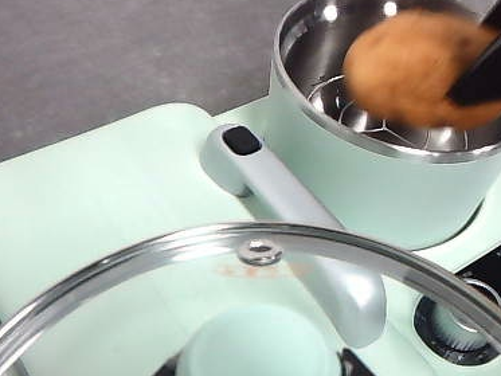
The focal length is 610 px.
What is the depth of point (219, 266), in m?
0.327
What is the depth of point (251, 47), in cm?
58.3
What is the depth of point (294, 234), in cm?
19.1
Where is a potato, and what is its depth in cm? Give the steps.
Pixel: (410, 66)
Edge pixels: (426, 128), (430, 11)
Size in pixels = sqrt((430 - 426)**2 + (128 - 11)**2) = 117 px
Actual size ~ 6.9 cm
Depth = focal length * actual size / size in pixels = 610 * 6.9 / 117 = 36.0 cm
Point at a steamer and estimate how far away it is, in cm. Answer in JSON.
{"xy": [396, 159], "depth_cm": 31.2}
